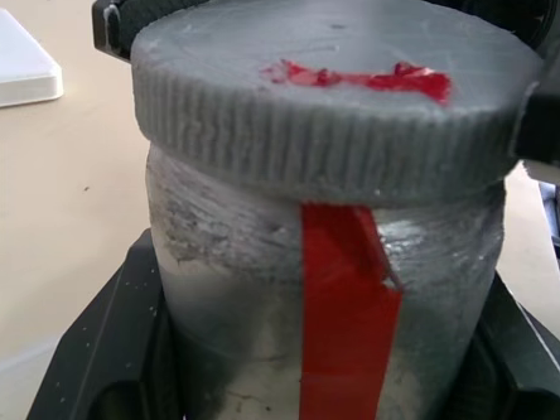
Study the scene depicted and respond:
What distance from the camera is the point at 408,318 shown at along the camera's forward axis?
0.189 ft

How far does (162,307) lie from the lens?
66 mm

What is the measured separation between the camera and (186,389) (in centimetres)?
7.1

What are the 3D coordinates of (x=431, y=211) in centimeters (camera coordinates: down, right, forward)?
(0.0, 1.7, 5.8)

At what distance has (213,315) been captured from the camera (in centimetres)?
6.0

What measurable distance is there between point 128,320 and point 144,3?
0.141 ft

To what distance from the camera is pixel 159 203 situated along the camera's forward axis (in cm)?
6.0

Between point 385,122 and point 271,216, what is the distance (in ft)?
0.05

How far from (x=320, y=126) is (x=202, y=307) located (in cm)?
2.6

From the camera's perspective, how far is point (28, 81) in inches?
16.17

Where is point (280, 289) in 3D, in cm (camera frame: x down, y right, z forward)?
(0.9, 0.0, 5.6)

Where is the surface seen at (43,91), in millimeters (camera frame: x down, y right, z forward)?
(-103, -205, 420)

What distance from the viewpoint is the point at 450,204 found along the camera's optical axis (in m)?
0.06

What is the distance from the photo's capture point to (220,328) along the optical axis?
61mm

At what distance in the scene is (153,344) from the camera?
0.06m
